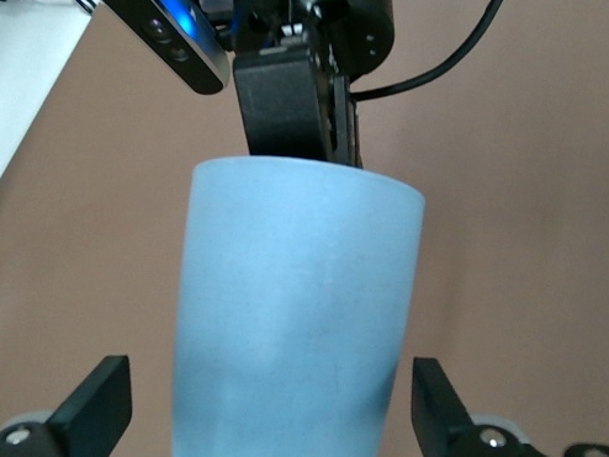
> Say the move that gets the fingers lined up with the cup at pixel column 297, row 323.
Right by 0.9 centimeters, then up by 2.8 centimeters
